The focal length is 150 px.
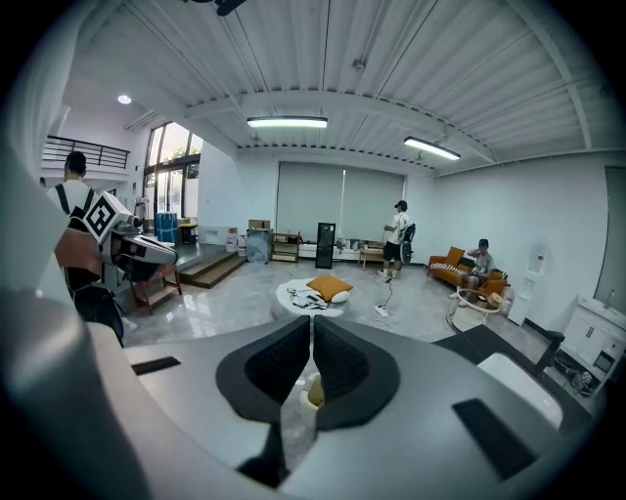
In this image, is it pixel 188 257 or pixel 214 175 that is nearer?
pixel 188 257

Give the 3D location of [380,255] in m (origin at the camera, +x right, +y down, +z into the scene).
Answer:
(1.568, 0.226, 3.439)

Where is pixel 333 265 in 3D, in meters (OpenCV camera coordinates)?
(0.430, 0.468, 3.599)

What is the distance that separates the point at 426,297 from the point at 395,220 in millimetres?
1544

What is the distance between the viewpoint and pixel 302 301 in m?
1.533

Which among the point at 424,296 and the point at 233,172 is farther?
the point at 233,172

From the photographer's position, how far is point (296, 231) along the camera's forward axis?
12.756 ft

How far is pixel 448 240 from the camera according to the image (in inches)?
118.16

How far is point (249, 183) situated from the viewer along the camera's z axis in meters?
3.502

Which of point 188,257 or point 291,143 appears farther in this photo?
point 291,143

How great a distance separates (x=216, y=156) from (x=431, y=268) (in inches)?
247.29

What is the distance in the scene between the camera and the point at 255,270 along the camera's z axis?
114.05 inches

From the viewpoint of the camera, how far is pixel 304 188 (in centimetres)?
370.2

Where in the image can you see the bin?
(311, 393)

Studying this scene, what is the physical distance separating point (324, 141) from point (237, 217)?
287.5 cm

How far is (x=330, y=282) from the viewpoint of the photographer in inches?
72.77

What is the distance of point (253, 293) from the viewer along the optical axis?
81.85 inches

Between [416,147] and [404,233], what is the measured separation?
1.927 m
